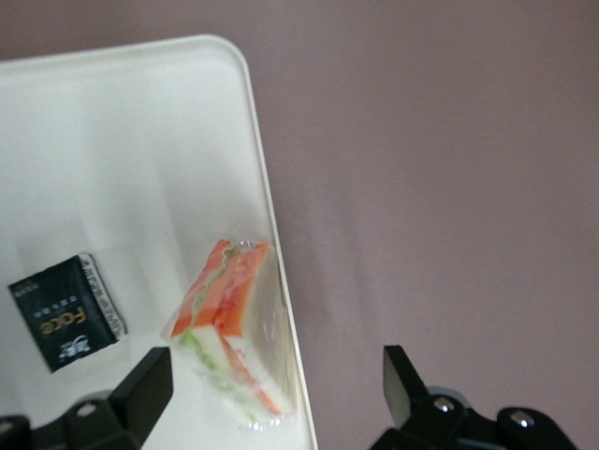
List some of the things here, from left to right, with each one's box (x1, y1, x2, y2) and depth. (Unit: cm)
- white tray: [0, 36, 317, 450]; 29.3 cm
- black packet: [8, 253, 126, 372]; 26.2 cm
- wrapped sandwich: [165, 240, 295, 427]; 18.9 cm

